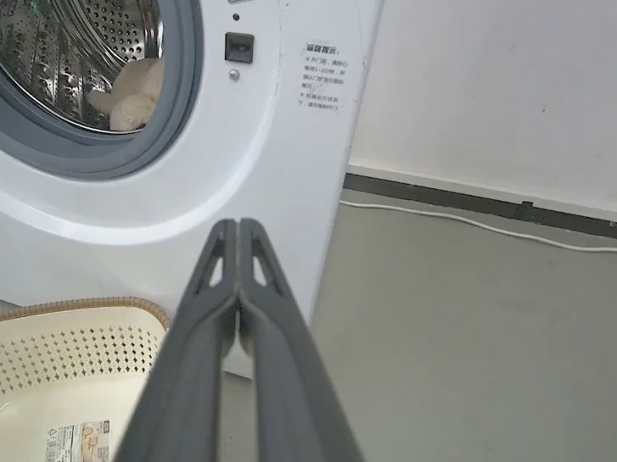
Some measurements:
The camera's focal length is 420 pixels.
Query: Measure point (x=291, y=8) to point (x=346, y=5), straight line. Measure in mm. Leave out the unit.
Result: 35
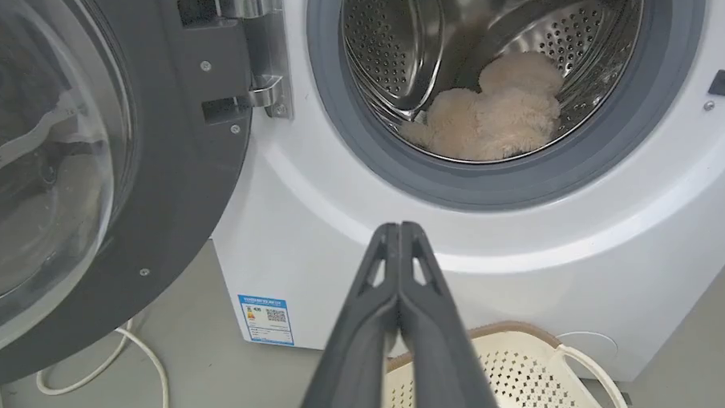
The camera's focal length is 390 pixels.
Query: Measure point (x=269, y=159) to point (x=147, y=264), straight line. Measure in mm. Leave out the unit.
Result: 148
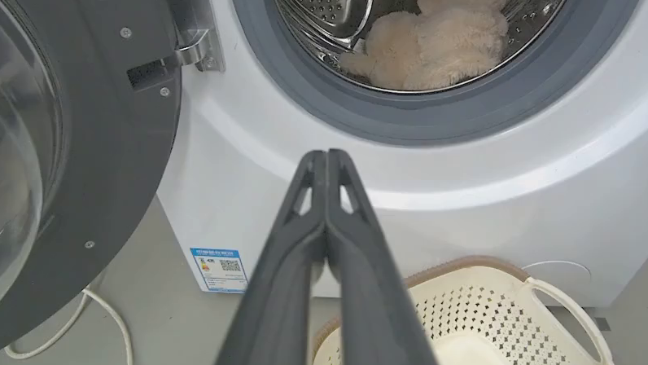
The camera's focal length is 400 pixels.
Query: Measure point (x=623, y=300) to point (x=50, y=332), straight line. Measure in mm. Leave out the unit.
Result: 886
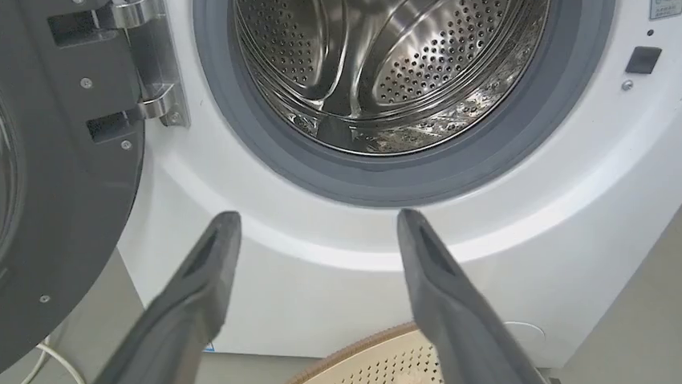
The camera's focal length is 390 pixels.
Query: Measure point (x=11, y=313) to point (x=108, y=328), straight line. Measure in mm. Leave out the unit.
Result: 378
